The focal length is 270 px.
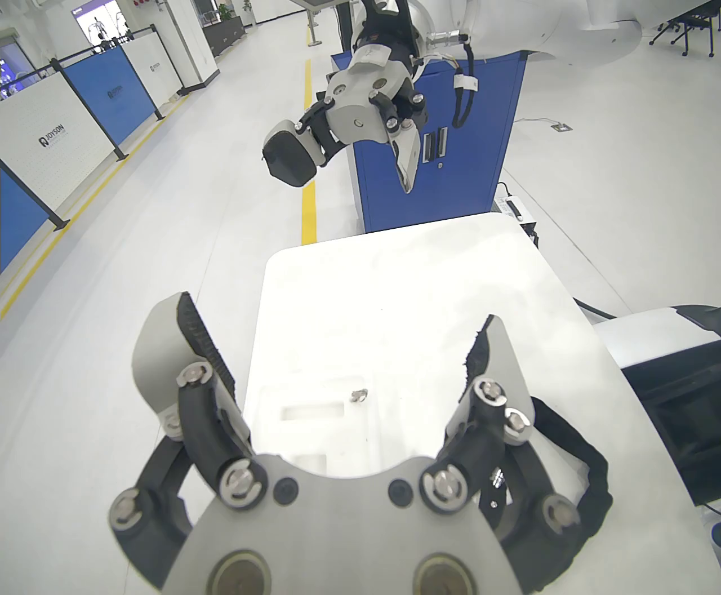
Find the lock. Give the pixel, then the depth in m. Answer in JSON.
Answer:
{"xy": [360, 395], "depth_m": 0.398}

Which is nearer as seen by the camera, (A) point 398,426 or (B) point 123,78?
(A) point 398,426

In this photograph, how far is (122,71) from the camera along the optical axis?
3.229 meters

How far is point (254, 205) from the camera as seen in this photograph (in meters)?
1.969

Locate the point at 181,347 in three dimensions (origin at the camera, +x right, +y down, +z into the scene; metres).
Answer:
(-0.052, 0.015, 0.085)

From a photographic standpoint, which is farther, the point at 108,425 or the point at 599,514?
the point at 108,425

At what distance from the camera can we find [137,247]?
193.9 cm

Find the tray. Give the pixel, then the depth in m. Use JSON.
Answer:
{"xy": [271, 407], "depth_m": 0.412}

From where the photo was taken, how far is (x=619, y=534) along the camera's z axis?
0.268 meters

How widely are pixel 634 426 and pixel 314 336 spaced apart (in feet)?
1.632

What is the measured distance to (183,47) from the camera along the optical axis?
13.440 feet

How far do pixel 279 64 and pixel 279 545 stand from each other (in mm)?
6318

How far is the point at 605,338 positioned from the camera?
2.147ft

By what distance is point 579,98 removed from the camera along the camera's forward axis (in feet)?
7.119

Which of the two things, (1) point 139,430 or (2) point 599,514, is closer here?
(2) point 599,514

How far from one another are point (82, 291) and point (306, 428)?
2.233 metres

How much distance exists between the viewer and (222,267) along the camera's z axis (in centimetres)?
162.6

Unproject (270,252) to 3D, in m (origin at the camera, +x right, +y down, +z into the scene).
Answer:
(-0.453, -0.302, 1.632)

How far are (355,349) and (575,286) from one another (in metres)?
1.232
